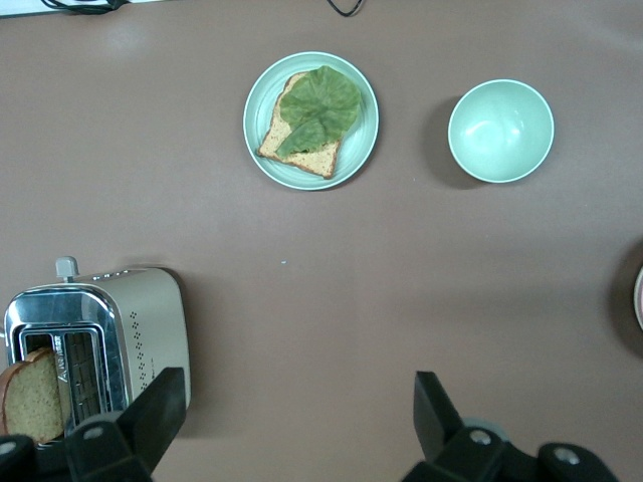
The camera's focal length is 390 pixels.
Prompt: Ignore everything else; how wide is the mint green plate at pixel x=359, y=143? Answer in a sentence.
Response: The mint green plate at pixel x=359, y=143 has a width of 0.199 m.

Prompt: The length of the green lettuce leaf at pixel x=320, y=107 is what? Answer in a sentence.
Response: The longest visible dimension of the green lettuce leaf at pixel x=320, y=107 is 0.146 m.

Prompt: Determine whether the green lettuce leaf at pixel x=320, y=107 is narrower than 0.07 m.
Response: no

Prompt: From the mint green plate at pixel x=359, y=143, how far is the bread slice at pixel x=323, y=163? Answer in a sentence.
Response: The actual distance between the mint green plate at pixel x=359, y=143 and the bread slice at pixel x=323, y=163 is close to 0.062 m.

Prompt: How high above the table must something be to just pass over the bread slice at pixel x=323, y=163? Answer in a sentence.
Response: Measured up from the table, the highest point of the bread slice at pixel x=323, y=163 is at 0.024 m.

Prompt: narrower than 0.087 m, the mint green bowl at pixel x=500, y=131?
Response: no

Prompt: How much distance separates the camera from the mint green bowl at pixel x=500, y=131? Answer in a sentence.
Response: The mint green bowl at pixel x=500, y=131 lies at roughly 0.545 m from the camera.

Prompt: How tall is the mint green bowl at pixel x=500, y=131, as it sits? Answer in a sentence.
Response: As it sits, the mint green bowl at pixel x=500, y=131 is 0.041 m tall.

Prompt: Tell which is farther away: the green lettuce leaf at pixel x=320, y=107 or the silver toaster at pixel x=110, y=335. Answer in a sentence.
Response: Comparing how far the green lettuce leaf at pixel x=320, y=107 and the silver toaster at pixel x=110, y=335 are from the camera, the farther is the green lettuce leaf.

